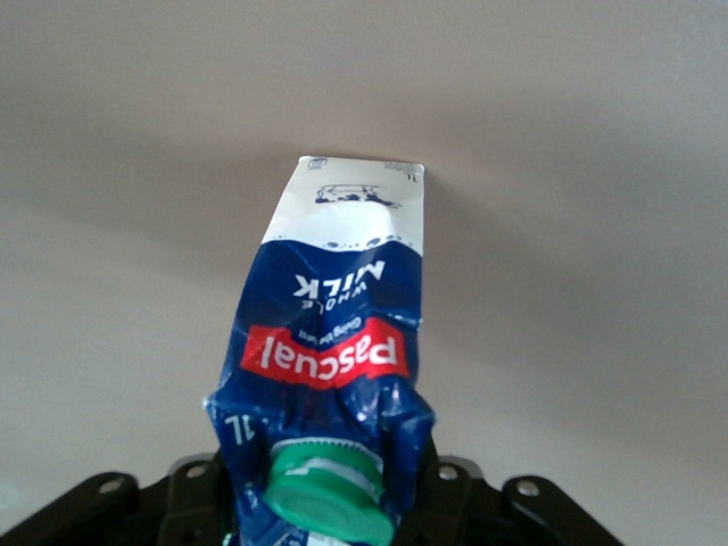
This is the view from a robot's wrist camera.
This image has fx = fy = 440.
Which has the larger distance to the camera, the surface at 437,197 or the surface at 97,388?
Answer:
the surface at 97,388
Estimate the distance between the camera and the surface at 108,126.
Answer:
26.4 cm
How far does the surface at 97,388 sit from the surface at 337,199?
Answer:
33.4 cm
